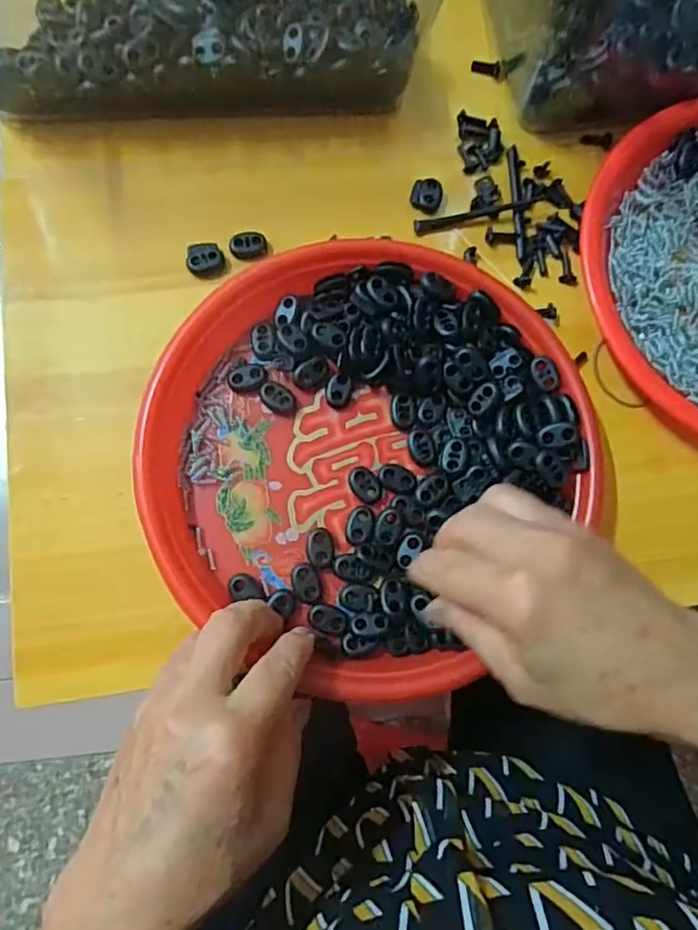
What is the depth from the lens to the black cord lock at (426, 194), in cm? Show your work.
Edges: (429, 177), (429, 216)
Actual size parallel to the image plane ≈ 2.3 cm
Size in pixels = 216 - 177 = 39 px
Focal length ≈ 600 px
Distance from the camera = focal length · actual size / size in pixels = 600 · 2.3 / 39 = 35.4 cm
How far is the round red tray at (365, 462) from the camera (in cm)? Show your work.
Edges: (132, 468), (611, 468)
Actual size parallel to the image plane ≈ 25.6 cm
Size in pixels = 611 - 132 = 479 px
Distance from the camera = focal length · actual size / size in pixels = 600 · 25.6 / 479 = 32.1 cm
